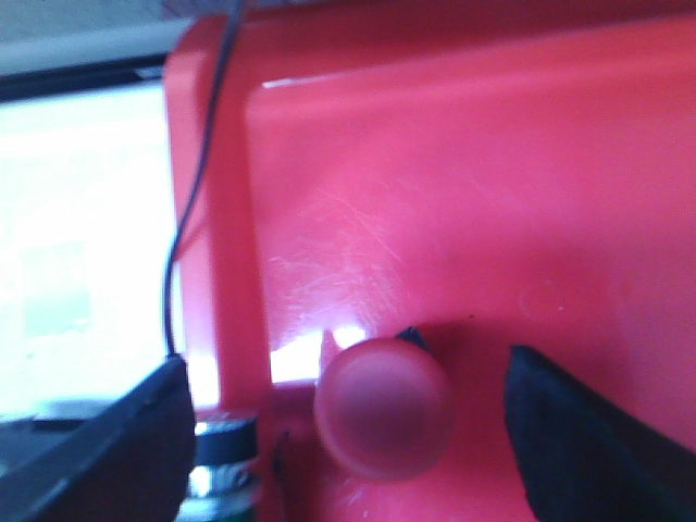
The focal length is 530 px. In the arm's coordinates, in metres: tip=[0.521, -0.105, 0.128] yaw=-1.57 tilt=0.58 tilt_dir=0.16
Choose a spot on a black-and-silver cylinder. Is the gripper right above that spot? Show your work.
Black-and-silver cylinder: pixel (222, 462)
Going straight down, the gripper lands at: (367, 390)
Error right in the picture ~ -0.042 m
Error up in the picture ~ -0.019 m
Picture right, in the arm's axes = (cos(yaw), sin(yaw)) = (cos(-1.57), sin(-1.57)) = (0.001, -1.000)
Picture up, in the arm's axes = (-sin(yaw), cos(yaw)) = (1.000, 0.001)
Move = error right * picture right + error up * picture up = -0.042 * (0.001, -1.000) + (-0.019) * (1.000, 0.001) = (-0.019, 0.042) m
New position = tip + move = (0.521, -0.105) + (-0.019, 0.042) = (0.502, -0.063) m
Distance to move = sqrt((-0.019)**2 + 0.042**2) = 0.046 m
Lined up (within 0.02 m)? 0.046 >= 0.02, so no
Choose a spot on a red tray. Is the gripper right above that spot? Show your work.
Red tray: pixel (456, 196)
Going straight down, the gripper lands at: (367, 390)
Error right in the picture ~ 0.033 m
Error up in the picture ~ 0.074 m
Picture right, in the arm's axes = (cos(yaw), sin(yaw)) = (cos(-1.57), sin(-1.57)) = (0.001, -1.000)
Picture up, in the arm's axes = (-sin(yaw), cos(yaw)) = (1.000, 0.001)
Move = error right * picture right + error up * picture up = 0.033 * (0.001, -1.000) + 0.074 * (1.000, 0.001) = (0.074, -0.033) m
New position = tip + move = (0.521, -0.105) + (0.074, -0.033) = (0.595, -0.138) m
Distance to move = sqrt(0.074**2 + (-0.033)**2) = 0.081 m
Lined up (within 0.02 m)? 0.081 >= 0.02, so no
